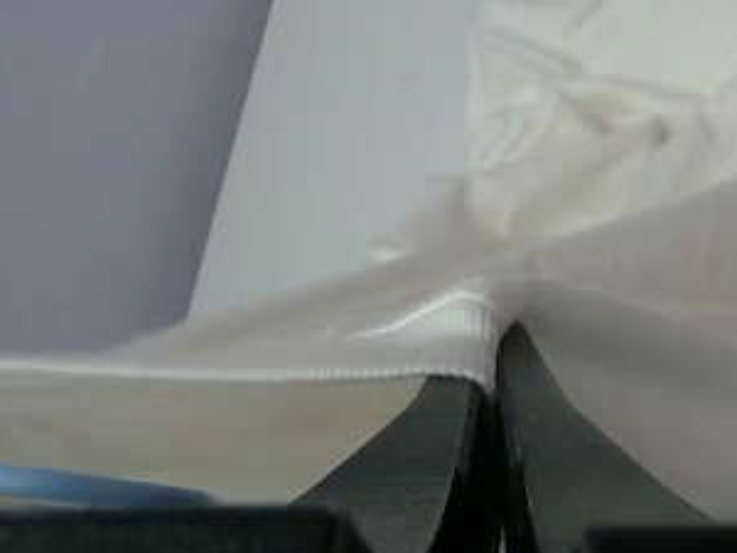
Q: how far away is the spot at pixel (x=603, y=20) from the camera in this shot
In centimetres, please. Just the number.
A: 51.2
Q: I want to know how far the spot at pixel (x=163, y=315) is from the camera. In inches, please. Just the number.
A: 34.6
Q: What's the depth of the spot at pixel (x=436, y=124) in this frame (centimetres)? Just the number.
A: 62.0
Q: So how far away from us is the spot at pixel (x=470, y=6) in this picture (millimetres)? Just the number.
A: 622
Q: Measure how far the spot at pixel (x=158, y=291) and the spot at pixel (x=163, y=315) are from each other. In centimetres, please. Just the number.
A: 2.2
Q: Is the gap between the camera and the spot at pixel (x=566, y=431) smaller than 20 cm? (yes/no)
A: yes
